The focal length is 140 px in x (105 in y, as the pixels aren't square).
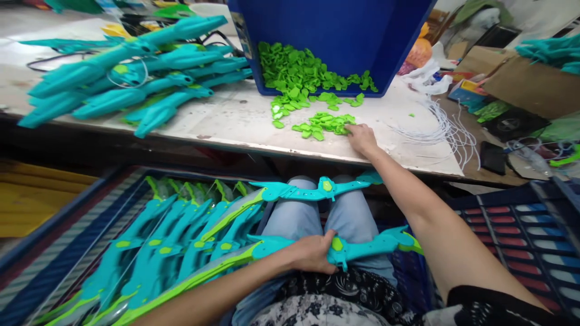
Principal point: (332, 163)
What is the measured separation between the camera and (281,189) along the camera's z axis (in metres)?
0.402

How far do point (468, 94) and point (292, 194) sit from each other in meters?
0.902

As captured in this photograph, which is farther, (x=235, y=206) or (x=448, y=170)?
(x=448, y=170)

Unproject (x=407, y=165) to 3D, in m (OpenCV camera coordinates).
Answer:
(0.215, 0.009, 0.410)

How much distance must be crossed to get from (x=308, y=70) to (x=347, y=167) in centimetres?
85.9

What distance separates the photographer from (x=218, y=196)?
69.2cm

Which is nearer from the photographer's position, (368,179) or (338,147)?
(338,147)

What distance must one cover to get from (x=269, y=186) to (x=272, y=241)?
17.8 centimetres

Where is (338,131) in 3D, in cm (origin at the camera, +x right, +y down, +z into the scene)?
(1.8, -12.7, 42.7)

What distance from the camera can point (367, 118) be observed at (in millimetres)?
507

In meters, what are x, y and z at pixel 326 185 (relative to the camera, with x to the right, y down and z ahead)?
(-0.015, 0.083, 0.416)

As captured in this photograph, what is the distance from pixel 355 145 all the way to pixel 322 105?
0.260 meters

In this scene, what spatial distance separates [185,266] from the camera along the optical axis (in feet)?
1.635

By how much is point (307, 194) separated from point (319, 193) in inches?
1.30

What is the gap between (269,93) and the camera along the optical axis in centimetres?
48.3

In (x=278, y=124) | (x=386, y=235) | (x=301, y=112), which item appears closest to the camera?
(x=386, y=235)

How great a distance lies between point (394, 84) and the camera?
669mm

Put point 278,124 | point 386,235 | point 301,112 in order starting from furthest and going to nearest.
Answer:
point 301,112 → point 278,124 → point 386,235

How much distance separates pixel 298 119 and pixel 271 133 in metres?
0.104

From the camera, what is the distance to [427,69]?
65.4cm

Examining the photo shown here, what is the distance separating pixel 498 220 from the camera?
37.8 cm

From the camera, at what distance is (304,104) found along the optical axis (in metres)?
0.485
